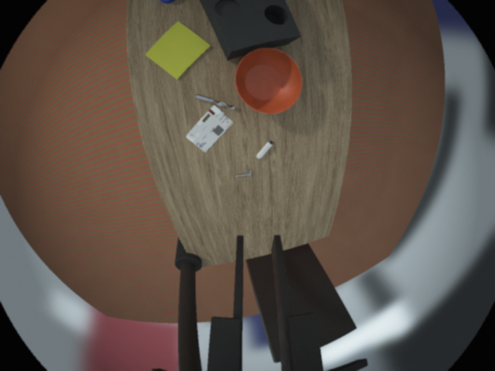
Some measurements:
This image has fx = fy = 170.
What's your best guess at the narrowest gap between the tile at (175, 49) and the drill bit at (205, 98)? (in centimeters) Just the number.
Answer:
5.0
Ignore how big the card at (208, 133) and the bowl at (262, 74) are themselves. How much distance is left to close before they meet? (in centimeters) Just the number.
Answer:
5.2
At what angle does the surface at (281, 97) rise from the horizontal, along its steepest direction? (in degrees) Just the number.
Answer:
49
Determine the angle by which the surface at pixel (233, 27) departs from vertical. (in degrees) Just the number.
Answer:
90
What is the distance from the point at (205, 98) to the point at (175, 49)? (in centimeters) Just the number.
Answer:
12.3
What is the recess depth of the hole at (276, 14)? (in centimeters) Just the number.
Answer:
4.0
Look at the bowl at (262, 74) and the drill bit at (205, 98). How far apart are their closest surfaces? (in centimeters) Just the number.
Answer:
2.7
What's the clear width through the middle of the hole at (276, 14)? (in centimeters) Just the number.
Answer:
4.4
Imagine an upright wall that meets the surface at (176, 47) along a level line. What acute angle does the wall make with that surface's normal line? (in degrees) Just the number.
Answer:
0
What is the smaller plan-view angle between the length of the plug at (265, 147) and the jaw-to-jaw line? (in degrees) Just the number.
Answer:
50
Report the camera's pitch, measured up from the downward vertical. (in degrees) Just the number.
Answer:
31
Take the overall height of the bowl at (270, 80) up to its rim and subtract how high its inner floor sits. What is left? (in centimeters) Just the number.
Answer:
4.1
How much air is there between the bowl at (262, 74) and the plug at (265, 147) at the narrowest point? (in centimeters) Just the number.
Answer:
7.1
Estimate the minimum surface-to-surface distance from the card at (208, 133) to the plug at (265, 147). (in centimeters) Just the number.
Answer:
8.4
